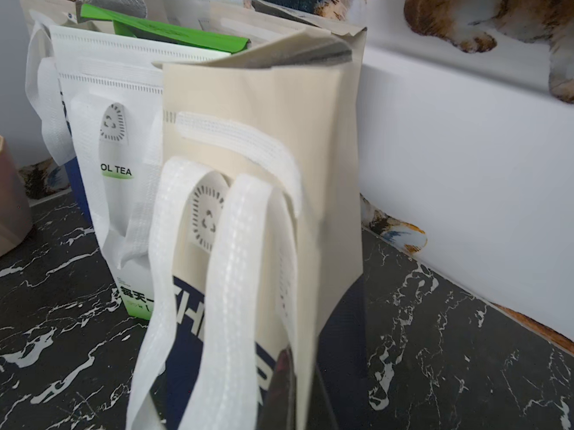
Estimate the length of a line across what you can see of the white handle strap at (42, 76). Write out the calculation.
Physical size ≈ 15.5 cm
Edge pixels: (32, 11), (56, 163)
Size in pixels = √((56 - 32)² + (163 - 11)²) = 154 px
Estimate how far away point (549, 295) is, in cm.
36.8
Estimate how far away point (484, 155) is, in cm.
35.8
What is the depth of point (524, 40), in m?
0.297
